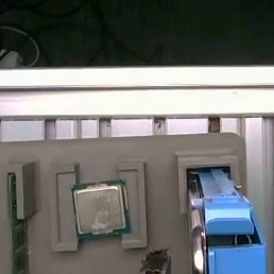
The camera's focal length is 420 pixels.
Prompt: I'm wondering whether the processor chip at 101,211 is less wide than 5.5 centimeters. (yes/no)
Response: yes

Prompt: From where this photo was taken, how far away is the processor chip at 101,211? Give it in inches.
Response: 11.2 inches

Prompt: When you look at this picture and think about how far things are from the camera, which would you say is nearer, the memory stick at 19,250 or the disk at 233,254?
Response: the disk

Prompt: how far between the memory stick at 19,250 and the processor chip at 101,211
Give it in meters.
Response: 0.060 meters

